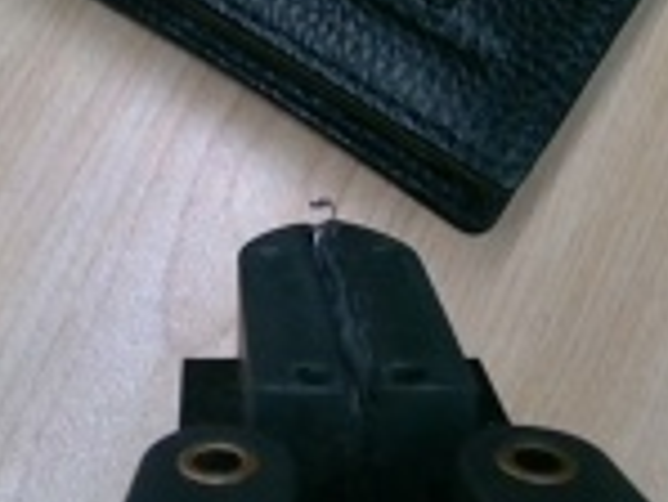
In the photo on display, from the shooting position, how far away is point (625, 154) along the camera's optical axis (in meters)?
0.154

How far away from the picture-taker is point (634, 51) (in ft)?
0.527

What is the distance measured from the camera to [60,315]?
0.136 meters

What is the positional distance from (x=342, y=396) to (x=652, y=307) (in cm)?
8.0

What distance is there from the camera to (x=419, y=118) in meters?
0.135

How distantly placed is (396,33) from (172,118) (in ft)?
0.119

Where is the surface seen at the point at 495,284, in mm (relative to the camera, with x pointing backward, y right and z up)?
(-145, 23, -5)

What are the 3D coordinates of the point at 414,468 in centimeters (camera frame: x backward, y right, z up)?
(-8.1, 0.6, -1.8)

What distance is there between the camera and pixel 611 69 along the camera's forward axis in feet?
0.523

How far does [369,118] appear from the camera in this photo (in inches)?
5.46

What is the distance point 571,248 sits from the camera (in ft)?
0.486

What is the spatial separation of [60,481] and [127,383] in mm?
16

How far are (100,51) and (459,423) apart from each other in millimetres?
96

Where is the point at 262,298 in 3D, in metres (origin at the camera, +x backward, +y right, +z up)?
(-0.094, -0.007, -0.005)

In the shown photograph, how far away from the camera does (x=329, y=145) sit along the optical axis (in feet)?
0.491

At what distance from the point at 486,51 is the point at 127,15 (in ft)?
0.183

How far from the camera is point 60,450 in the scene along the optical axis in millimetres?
130
